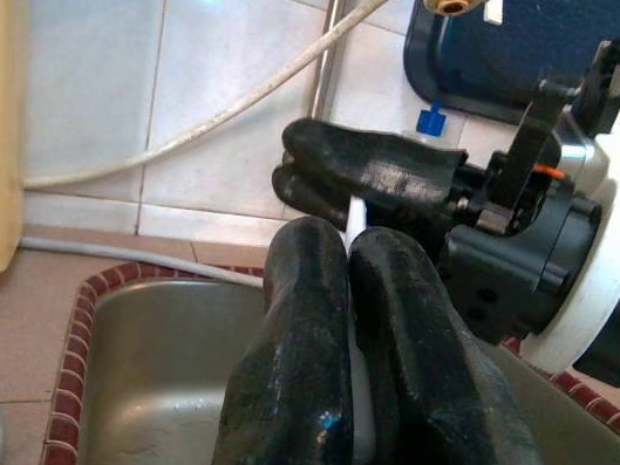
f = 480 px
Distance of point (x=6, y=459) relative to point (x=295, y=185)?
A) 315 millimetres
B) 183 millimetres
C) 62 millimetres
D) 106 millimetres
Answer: B
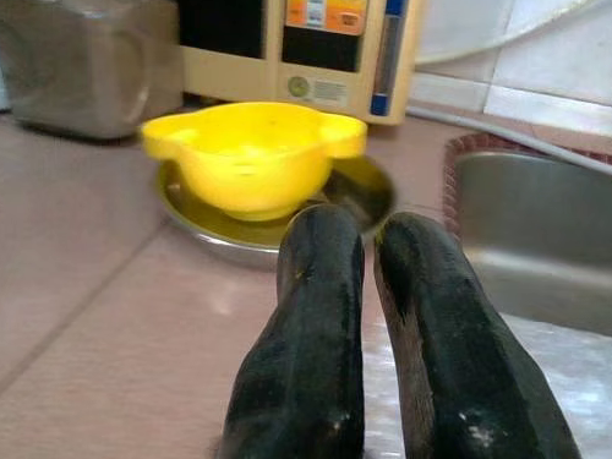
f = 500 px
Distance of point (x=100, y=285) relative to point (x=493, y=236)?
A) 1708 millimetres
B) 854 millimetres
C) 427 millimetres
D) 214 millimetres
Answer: C
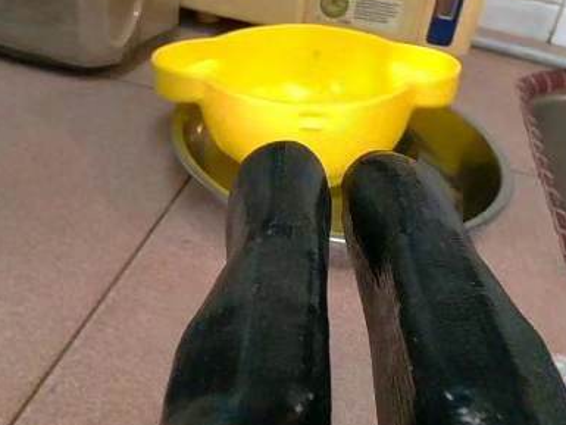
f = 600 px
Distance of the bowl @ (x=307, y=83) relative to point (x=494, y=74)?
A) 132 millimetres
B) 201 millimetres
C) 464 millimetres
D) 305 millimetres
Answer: B
